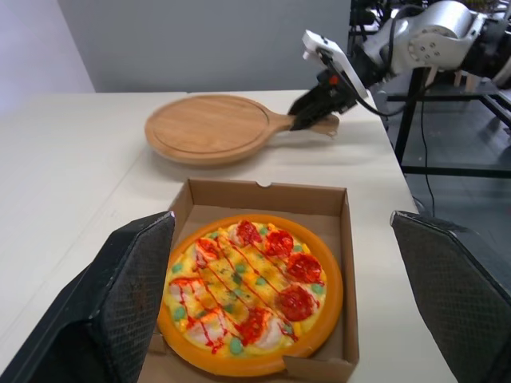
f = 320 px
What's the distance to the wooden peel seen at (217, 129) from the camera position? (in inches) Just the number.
19.6

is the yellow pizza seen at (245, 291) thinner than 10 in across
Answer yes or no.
yes

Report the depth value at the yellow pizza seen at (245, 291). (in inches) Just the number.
10.7

